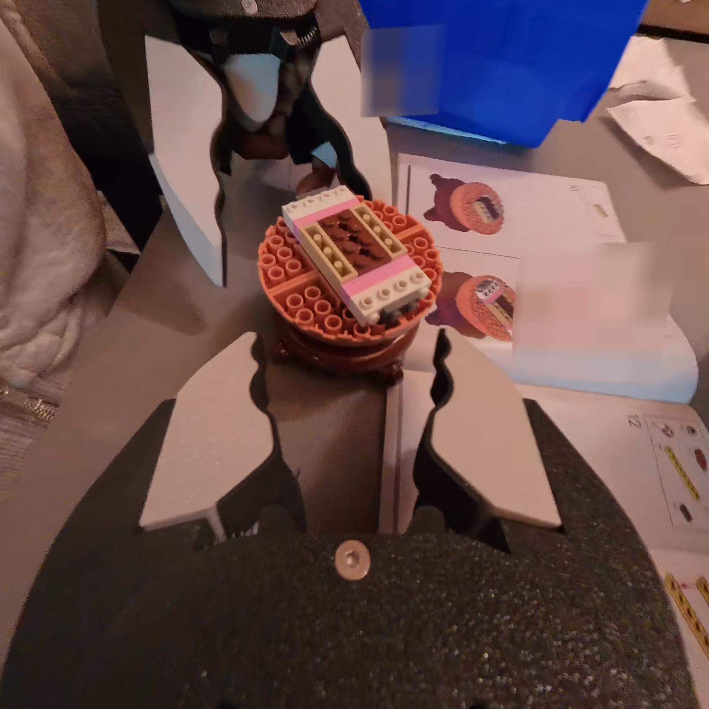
Could you figure out which of pixel <63, 24> and pixel <630, 85> is farther away? Tell me briefly.

Probably pixel <630, 85>.

Using depth, how far is pixel <630, 85> from pixel <78, 362>? Use mm. Tell me briefly.

Best guess: 544 mm.

What is the distance between the camera and pixel <146, 486>? Use mm. Answer in a sentence.

The camera is 64 mm from pixel <146, 486>.

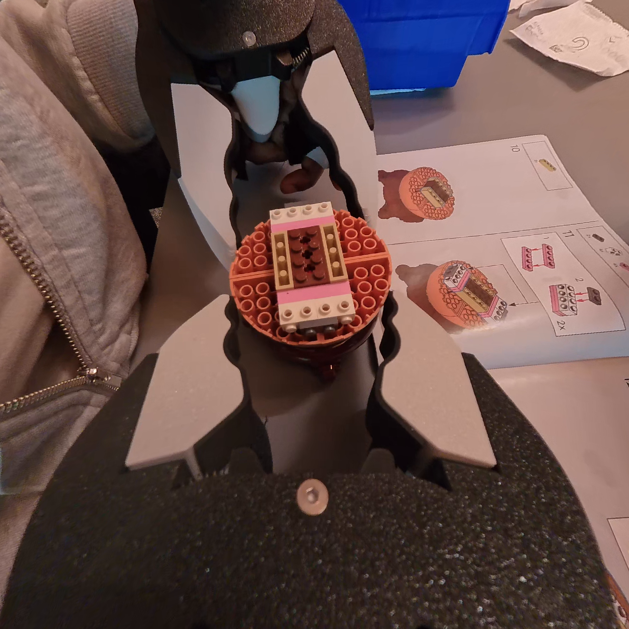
Could you figure out which of pixel <317, 246> and pixel <561, 486> is farther away? Tell me briefly.

Probably pixel <317, 246>.

Using depth, how far is pixel <317, 246> from pixel <2, 579>? Use mm. Tell me briefly.

Best guess: 214 mm.

What is the distance between the camera and pixel <2, 579>? Use mm. Answer in a sentence.

The camera is 124 mm from pixel <2, 579>.

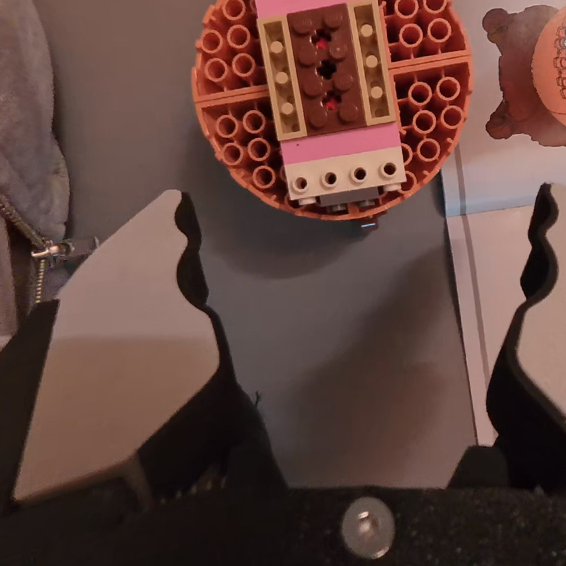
Could you figure out which of pixel <129, 19> and pixel <231, 380> is farther away? Tell me briefly.

Probably pixel <129, 19>.

Using depth, how far is pixel <189, 425> from pixel <231, 380>? Use mm. Tell me briefly.

Best guess: 9 mm.

What is the distance between the camera and pixel <375, 239>? Use mm. Answer in a sentence.

The camera is 181 mm from pixel <375, 239>.

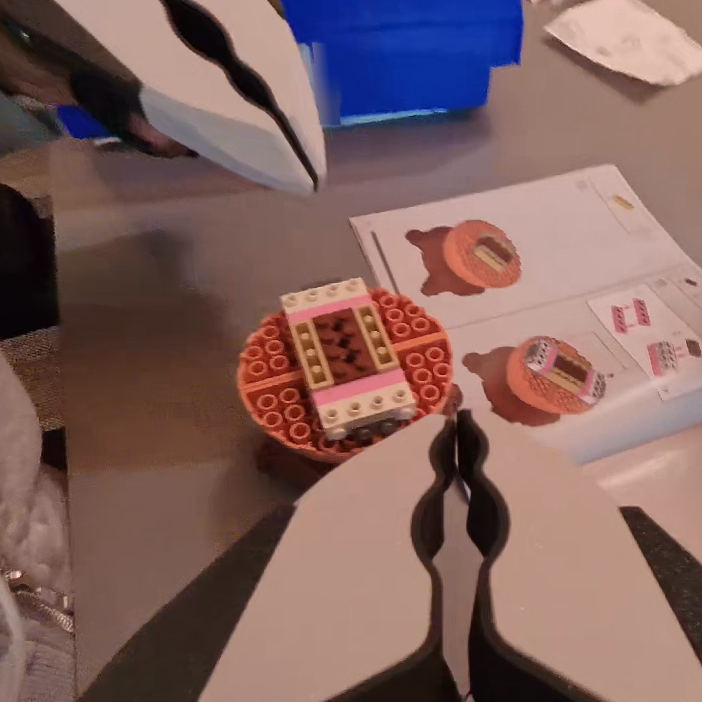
Could you figure out which of pixel <674, 445> and pixel <215, 375> is farther away? Tell me briefly.

Probably pixel <215, 375>.

Using depth, how far is pixel <674, 445> from pixel <557, 162>? Use mm. Tell me briefly.

Best guess: 218 mm.

What is the distance between the camera and pixel <361, 691>? Use mm. Answer in a sentence.

The camera is 59 mm from pixel <361, 691>.

